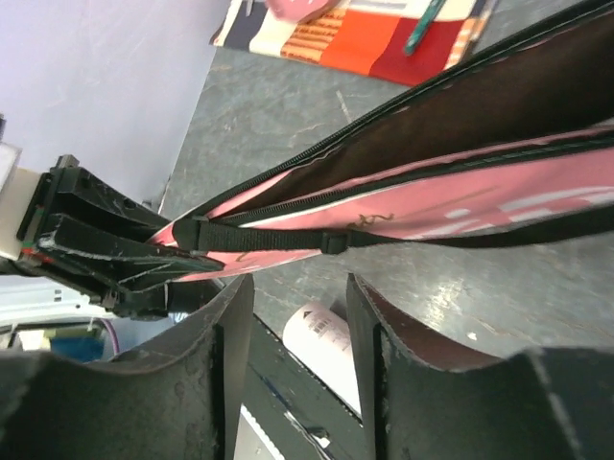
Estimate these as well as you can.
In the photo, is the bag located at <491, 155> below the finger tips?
no

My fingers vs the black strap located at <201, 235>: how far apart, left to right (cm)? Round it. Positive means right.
-7

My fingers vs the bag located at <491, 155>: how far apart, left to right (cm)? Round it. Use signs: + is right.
10

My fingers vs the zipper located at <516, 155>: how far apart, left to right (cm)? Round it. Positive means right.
11

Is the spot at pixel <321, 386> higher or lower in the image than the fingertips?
lower

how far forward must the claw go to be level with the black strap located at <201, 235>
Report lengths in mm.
77

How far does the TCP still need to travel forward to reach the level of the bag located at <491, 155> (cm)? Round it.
7

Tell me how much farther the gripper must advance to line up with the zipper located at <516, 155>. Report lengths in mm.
68

